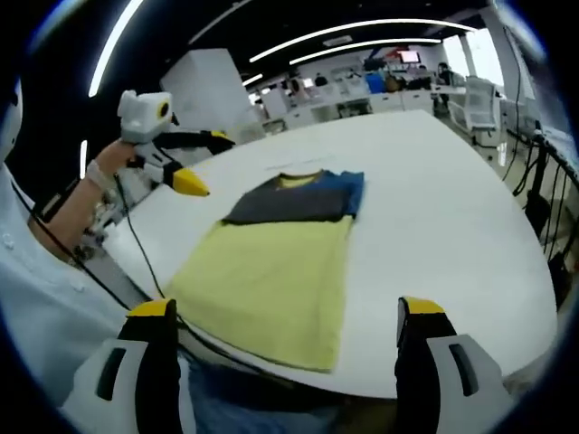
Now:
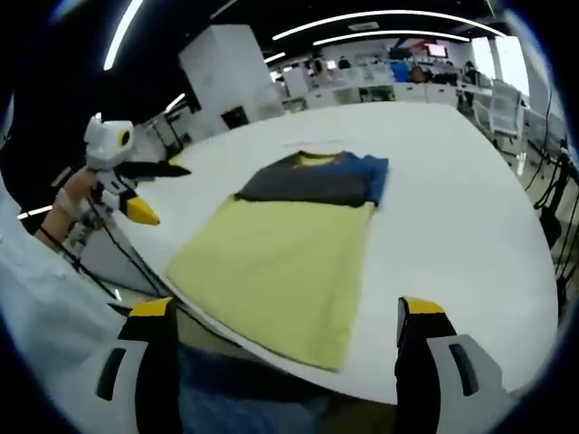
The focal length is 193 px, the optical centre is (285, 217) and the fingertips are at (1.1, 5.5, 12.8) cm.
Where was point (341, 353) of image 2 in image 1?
[332, 356]
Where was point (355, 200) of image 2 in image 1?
[334, 215]
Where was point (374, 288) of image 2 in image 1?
[358, 293]
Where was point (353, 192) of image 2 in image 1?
[332, 208]
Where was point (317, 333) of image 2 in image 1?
[307, 339]
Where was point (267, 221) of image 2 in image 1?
[254, 243]
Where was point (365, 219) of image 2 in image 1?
[344, 232]
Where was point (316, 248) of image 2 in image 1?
[300, 263]
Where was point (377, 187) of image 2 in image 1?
[355, 201]
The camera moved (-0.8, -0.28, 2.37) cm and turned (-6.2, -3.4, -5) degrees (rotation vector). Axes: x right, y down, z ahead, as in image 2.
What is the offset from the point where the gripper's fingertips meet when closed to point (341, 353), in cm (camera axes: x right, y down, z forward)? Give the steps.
Same point in image 1: (332, 356)
Lens distortion: large, but it has little effect on this depth
With the camera's turn undone = (332, 356) rotated by (6.2, 3.4, 5) degrees = (330, 332)
Shift in y = 332 - 353 = -21 px
Pixels from centre = 332 - 217 = 115 px
Depth = (focal length * move down - pixels from centre * move ahead) / shift = (193 * (-0.28) - 115 * 2.37) / (-21) = (-54.04 - 272.55) / (-21) = -326.59 / (-21) = 15.6 cm
Right of the camera ≈ 5.8 cm
Down from the camera ≈ 14.1 cm
Offset = (right, down, depth) - fingertips = (5.8, 14.1, 15.6) - (1.1, 5.5, 12.8) = (4.7, 8.6, 2.8) cm
Would closing now pinch that exact spot? no
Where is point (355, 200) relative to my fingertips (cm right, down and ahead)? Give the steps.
Same point in image 1: (334, 215)
Lens distortion: small
With the camera's turn undone = (334, 215) rotated by (6.2, 3.4, 5) degrees = (348, 199)
Shift in x = 348 - 355 = -7 px, too small to triangulate
Depth ≈ 31.1 cm
Right of the camera ≈ 11.8 cm
Down from the camera ≈ -3.0 cm
Offset = (right, down, depth) - fingertips = (11.8, -3.0, 31.1) - (1.1, 5.5, 12.8) = (10.7, -8.5, 18.3) cm
Would closing now pinch that exact spot? no
